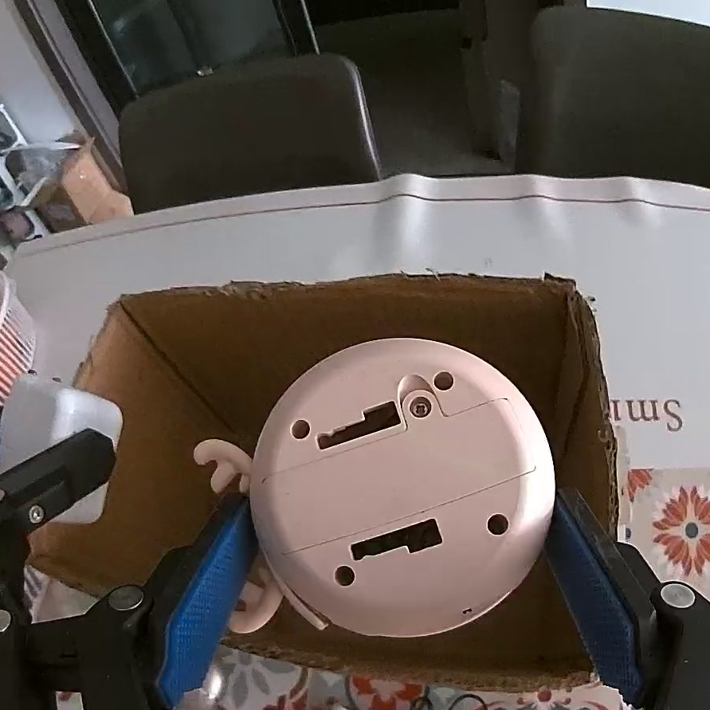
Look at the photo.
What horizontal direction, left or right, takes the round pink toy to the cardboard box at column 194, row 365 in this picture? left
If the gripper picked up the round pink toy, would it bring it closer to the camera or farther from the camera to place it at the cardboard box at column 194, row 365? farther
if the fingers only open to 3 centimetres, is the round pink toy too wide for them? yes
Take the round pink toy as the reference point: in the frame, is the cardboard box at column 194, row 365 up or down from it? up
